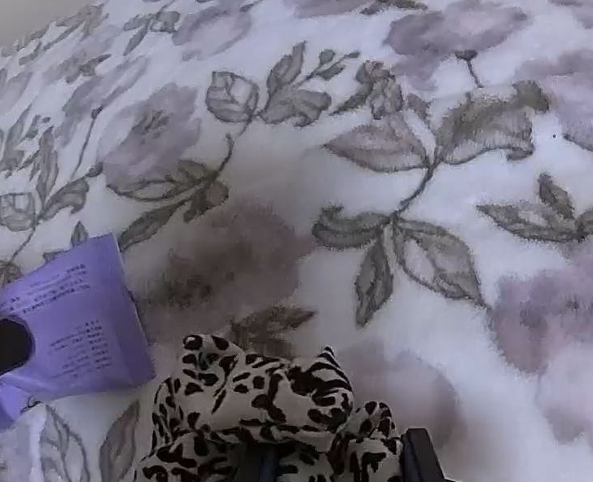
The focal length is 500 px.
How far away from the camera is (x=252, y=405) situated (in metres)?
0.102

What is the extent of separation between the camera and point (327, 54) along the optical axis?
9.16 inches

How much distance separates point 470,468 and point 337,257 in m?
0.083

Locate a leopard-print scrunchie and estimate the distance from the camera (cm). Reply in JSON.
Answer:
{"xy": [276, 413], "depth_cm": 10.0}

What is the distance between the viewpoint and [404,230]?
0.549 ft

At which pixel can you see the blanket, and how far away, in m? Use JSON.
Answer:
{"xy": [488, 225], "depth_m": 0.158}

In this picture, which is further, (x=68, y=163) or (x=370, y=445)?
(x=68, y=163)

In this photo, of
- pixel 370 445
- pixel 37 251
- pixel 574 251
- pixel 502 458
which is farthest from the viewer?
pixel 37 251

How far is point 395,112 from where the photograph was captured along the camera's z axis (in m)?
0.178

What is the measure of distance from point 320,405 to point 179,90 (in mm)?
211

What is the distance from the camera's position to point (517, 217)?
15.5cm

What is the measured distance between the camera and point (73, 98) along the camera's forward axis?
31.0cm

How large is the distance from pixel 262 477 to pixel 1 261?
0.765 ft

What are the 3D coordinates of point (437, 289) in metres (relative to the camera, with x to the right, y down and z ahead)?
(0.044, 0.015, 0.153)

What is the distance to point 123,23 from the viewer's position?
0.344 metres

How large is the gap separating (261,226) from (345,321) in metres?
0.047

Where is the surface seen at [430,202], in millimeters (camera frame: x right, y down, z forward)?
(46, -14, 170)

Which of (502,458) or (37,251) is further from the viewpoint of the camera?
(37,251)

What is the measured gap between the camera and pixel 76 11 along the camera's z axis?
410 millimetres
